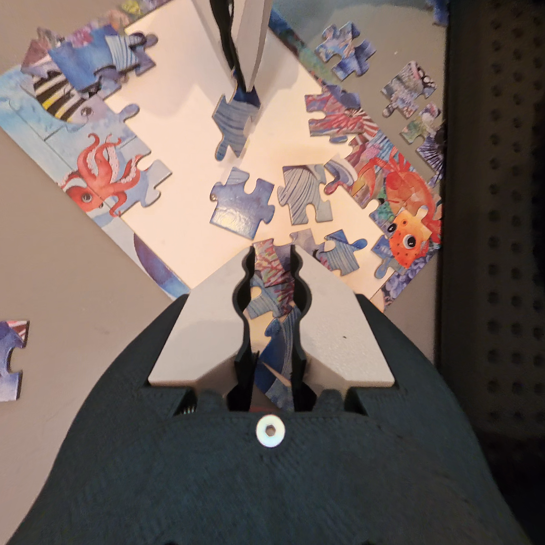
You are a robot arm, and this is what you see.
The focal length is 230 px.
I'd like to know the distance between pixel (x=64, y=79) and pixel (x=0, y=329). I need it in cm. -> It comes to 16.6 cm.
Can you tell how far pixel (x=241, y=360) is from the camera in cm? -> Roughly 7.0 cm.
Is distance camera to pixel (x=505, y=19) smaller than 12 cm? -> no
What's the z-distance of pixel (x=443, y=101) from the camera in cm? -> About 20.3 cm from the camera.
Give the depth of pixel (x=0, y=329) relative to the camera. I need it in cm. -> 13.6 cm or so.
